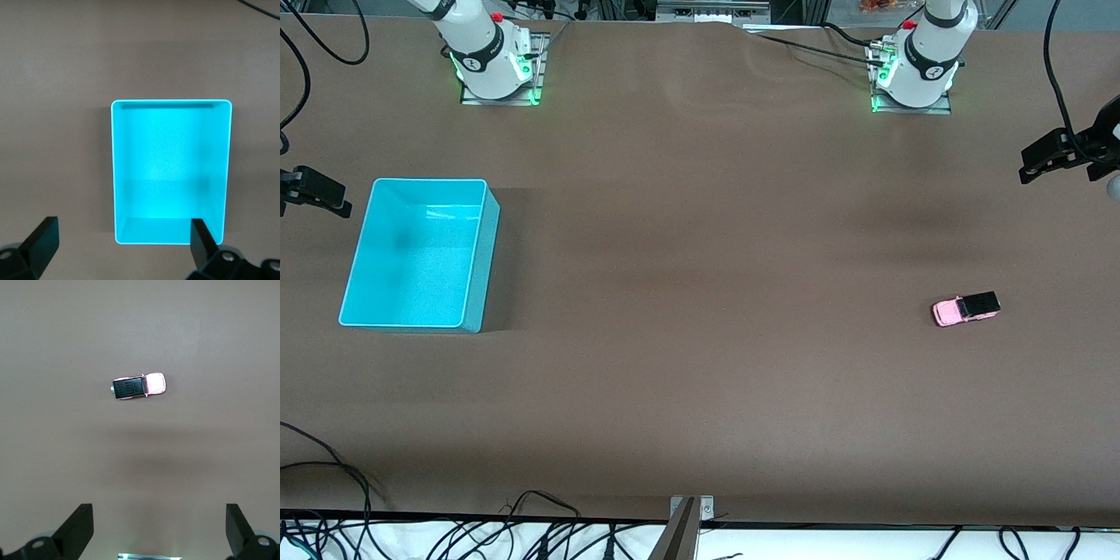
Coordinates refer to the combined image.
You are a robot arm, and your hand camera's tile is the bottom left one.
Q: Which vertical way does the arm shift, in its camera's picture, to aim straight at the pink jeep toy at 139,385?
Options: up | down
A: up
Q: In which lateral direction, left or right, does the pink jeep toy at 139,385 sit relative to the gripper?
Options: left | right
A: left
Q: how far is the pink jeep toy at 139,385 in front of gripper along the direction its pointing
Options: 71.3 cm | 21.4 cm | 11.8 cm | 39.1 cm
A: 39.1 cm
